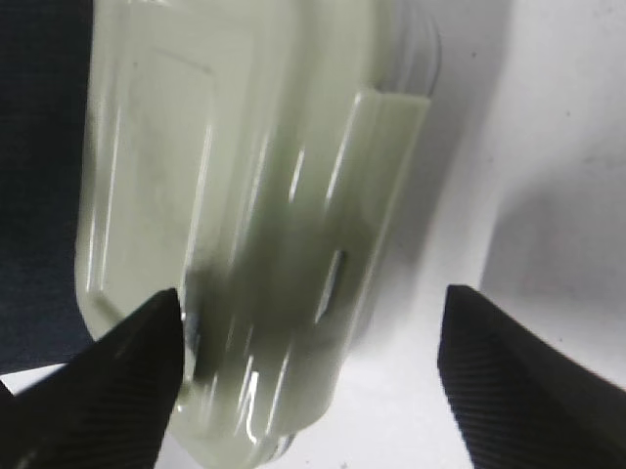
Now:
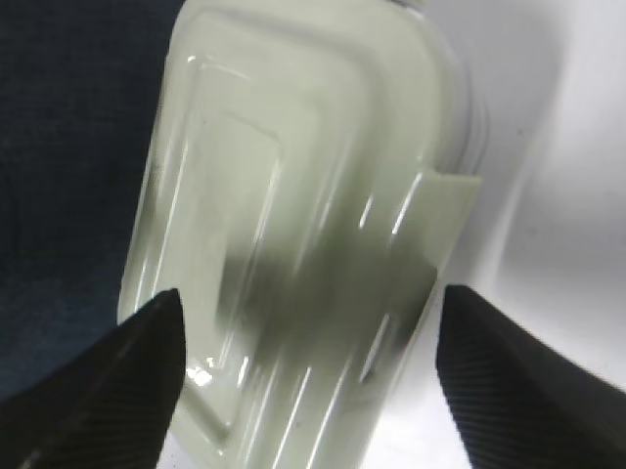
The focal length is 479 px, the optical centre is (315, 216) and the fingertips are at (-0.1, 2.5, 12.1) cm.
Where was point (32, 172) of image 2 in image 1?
out of view
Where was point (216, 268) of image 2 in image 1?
[163, 222]
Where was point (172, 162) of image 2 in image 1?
[108, 112]
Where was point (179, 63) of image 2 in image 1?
[105, 2]
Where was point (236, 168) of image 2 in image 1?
[172, 110]
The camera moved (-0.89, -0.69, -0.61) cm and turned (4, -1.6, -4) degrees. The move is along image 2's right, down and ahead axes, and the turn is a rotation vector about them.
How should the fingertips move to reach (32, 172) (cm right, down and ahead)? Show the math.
Same point in image 1: out of view, so can't triangulate
Depth ~ 16.8 cm
Right of the camera = (x - centre x) * depth / focal length = (32 - 315) * 16.8 / 479 = -9.9 cm
Down from the camera = (y - centre y) * depth / focal length = (172 - 216) * 16.8 / 479 = -1.5 cm
From the fingertips = (right, down, depth) - fingertips = (-9.9, -1.5, 16.8) - (-0.1, 2.5, 12.1) = (-9.8, -4.0, 4.7) cm
If I closed now, would that point be between the fingertips? no
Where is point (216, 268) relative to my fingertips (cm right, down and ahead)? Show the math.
Same point in image 1: (163, 222)
Lens distortion: small
Without the rotation = (163, 222) rotated by (-4, 1.6, 4) degrees = (176, 245)
Shift in x = 176 - 216 = -40 px
Pixels from centre = 176 - 315 = -139 px
Depth = (focal length * move right - pixels from centre * move ahead) / shift = (479 * (-0.89) - (-139) * (-0.61)) / (-40) = (-426.31 - 84.79) / (-40) = -511.1 / (-40) = 12.8 cm
Right of the camera = (x - centre x) * depth / focal length = (216 - 315) * 12.8 / 479 = -2.6 cm
Down from the camera = (y - centre y) * depth / focal length = (268 - 216) * 12.8 / 479 = 1.4 cm
From the fingertips = (right, down, depth) - fingertips = (-2.6, 1.4, 12.8) - (-0.1, 2.5, 12.1) = (-2.5, -1.1, 0.7) cm
If I closed now, would that point be between the fingertips? maybe
